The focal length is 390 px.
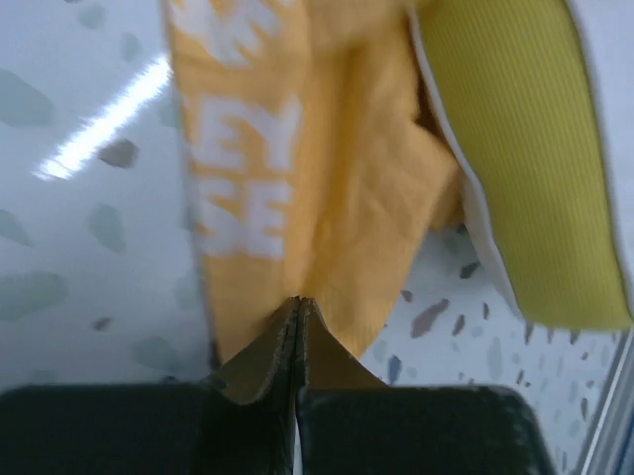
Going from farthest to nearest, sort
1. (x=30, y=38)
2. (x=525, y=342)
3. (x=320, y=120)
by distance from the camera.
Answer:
1. (x=525, y=342)
2. (x=320, y=120)
3. (x=30, y=38)

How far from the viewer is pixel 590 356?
0.313 m

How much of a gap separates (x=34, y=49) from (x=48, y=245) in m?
0.054

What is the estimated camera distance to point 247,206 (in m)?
0.135

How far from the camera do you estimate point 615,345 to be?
340mm

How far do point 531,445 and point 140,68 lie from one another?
0.135 meters

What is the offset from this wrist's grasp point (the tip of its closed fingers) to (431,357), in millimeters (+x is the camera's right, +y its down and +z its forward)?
(65, 37, 55)

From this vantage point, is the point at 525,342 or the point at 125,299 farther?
the point at 525,342

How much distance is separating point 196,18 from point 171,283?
86 mm

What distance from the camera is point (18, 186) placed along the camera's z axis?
104 millimetres

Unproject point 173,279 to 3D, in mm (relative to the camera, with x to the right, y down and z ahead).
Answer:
(-50, 13, 128)

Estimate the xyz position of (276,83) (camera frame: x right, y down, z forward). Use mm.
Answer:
(-16, -53, 131)

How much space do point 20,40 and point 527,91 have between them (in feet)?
0.467

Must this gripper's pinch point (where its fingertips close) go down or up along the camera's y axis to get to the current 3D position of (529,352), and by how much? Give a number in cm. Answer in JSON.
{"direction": "down", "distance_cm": 5.2}

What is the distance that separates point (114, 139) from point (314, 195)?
0.069 metres

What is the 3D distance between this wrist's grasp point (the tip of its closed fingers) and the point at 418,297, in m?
0.073

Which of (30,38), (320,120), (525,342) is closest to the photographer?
(30,38)

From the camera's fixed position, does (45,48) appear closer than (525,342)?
Yes

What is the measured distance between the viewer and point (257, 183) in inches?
5.30

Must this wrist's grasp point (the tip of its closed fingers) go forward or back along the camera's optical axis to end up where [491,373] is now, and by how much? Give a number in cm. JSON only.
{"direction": "forward", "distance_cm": 8.7}

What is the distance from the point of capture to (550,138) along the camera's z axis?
116 mm

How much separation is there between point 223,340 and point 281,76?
0.094 meters

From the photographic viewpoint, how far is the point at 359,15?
12.6cm

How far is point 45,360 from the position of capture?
0.360ft

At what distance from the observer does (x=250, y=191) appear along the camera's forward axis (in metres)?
0.134

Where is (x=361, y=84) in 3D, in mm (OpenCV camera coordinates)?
(13, -54, 134)

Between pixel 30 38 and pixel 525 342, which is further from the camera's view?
pixel 525 342
